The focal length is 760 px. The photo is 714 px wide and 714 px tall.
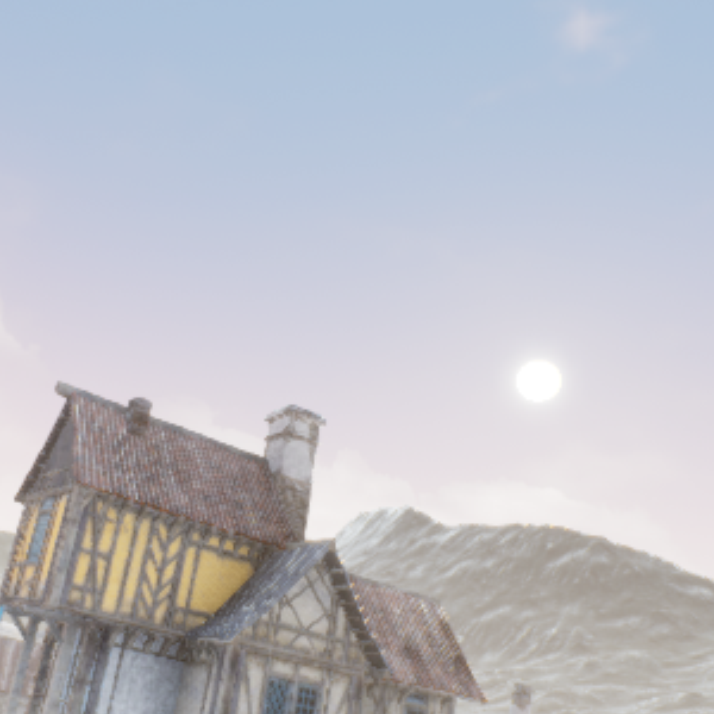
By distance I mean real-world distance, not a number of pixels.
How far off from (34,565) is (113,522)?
2.46 m

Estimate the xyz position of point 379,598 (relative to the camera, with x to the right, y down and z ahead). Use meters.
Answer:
(0.57, 7.95, 24.31)

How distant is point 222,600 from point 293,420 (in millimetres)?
6767

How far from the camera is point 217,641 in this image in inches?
689

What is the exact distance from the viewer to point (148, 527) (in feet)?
61.8

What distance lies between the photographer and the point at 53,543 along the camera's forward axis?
1772cm

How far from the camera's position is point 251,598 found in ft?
63.0

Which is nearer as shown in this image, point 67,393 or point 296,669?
point 296,669

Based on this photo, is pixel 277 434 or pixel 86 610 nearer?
pixel 86 610

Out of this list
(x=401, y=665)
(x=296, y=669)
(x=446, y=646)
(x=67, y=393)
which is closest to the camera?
(x=296, y=669)

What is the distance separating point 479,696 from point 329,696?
6.23 m

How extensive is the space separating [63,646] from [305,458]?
9.84 metres

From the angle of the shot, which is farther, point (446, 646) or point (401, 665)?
point (446, 646)

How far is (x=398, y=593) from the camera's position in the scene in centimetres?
2520

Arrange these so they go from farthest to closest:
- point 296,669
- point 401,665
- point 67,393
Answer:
point 401,665, point 67,393, point 296,669

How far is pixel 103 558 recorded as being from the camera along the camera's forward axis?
1777cm

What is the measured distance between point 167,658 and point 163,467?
5.10 meters

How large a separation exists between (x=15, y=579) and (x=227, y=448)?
7519mm

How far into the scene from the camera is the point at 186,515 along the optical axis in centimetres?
1930

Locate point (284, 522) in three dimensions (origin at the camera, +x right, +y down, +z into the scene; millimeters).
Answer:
(-2273, 5073, 22180)

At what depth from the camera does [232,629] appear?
689 inches

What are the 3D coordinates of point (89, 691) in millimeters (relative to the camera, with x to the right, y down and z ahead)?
(-6663, 8422, 17351)

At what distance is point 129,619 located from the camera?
17.8 metres
